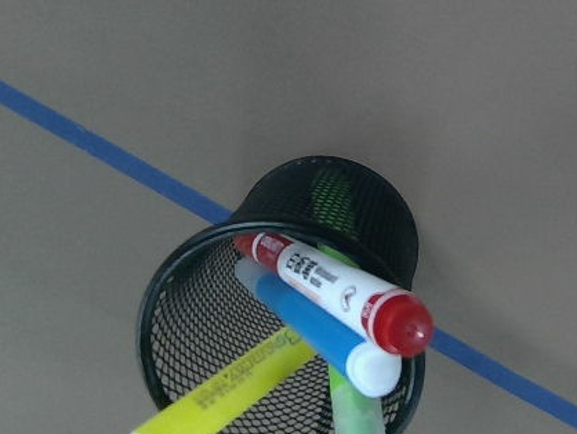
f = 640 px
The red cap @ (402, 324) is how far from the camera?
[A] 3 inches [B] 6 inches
B
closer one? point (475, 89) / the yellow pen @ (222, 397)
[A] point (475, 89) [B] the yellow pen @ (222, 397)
B
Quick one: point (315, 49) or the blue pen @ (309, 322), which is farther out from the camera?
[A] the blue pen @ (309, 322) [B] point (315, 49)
B
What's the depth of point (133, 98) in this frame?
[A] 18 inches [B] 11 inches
B
